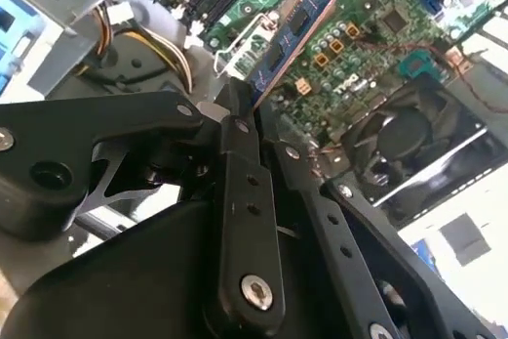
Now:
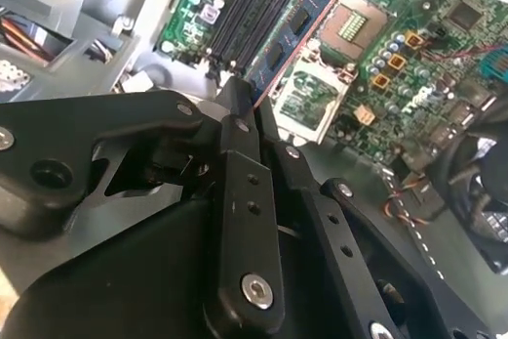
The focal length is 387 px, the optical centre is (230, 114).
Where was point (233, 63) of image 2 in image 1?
[205, 15]
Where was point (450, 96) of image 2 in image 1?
[373, 85]
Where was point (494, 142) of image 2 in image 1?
[392, 118]
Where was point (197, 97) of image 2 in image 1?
[167, 39]
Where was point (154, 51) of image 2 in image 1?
out of view
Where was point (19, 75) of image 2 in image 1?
out of view
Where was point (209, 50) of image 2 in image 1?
out of view
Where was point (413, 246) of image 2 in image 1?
hidden
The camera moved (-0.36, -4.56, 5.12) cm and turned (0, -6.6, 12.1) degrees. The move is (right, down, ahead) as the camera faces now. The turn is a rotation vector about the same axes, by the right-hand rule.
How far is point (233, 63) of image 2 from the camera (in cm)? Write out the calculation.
Same point in image 1: (205, 15)
Lens distortion: small
With the camera's turn undone = (205, 15) rotated by (0, 6.6, -12.1) degrees = (229, 18)
Parallax in y = 18 − 63 = -45 px
Pixels from centre = 18 − 114 = -96 px
Depth = (focal length × move down − pixels from centre × move ahead) / parallax = (387 × (-4.56) − (-96) × 5.12) / (-45) = (-1764.72 − (-491.52)) / (-45) = -1273.2 / (-45) = 28.3 cm
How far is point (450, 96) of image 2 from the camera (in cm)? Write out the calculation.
Same point in image 1: (373, 85)
Lens distortion: small
With the camera's turn undone = (373, 85) rotated by (0, 6.6, -12.1) degrees = (416, 48)
Parallax in y = 48 − 96 = -48 px
Pixels from centre = 48 − 114 = -66 px
Depth = (focal length × move down − pixels from centre × move ahead) / parallax = (387 × (-4.56) − (-66) × 5.12) / (-48) = (-1764.72 − (-337.92)) / (-48) = -1426.8 / (-48) = 29.7 cm
